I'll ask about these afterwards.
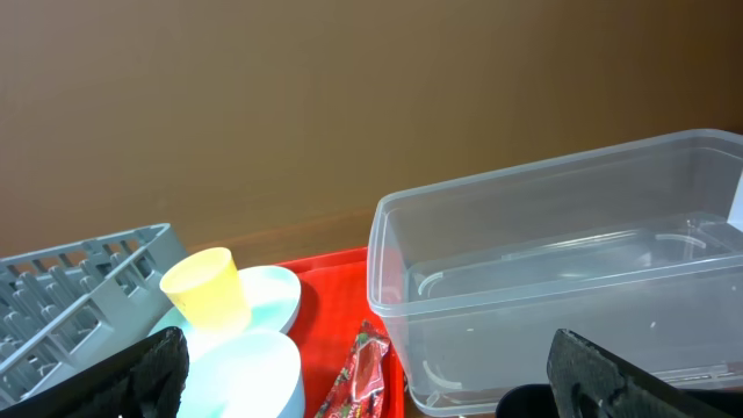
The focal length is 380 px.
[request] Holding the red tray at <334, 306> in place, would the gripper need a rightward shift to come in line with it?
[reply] no
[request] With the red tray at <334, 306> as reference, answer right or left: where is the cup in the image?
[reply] left
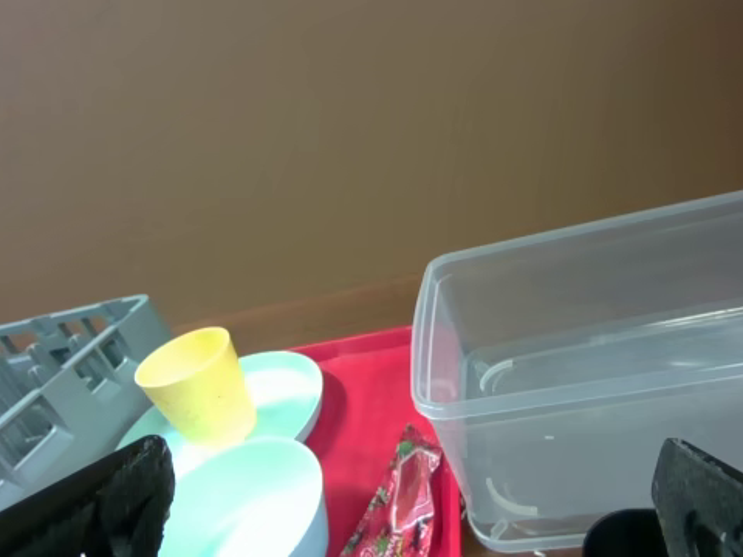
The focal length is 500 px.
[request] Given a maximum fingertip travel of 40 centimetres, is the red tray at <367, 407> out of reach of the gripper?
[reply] no
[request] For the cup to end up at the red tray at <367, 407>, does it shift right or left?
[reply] right
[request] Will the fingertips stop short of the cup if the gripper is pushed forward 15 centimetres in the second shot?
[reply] yes
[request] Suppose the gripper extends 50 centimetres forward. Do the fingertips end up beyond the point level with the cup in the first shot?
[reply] yes
